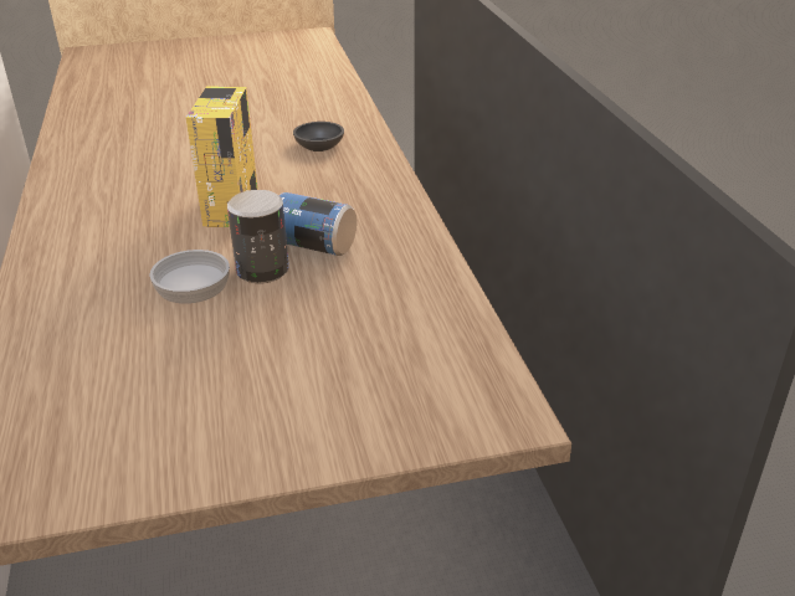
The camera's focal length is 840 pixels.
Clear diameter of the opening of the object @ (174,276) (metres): 0.097
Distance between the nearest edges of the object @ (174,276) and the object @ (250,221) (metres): 0.008
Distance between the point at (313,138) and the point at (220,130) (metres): 0.371
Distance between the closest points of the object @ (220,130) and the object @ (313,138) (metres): 0.153
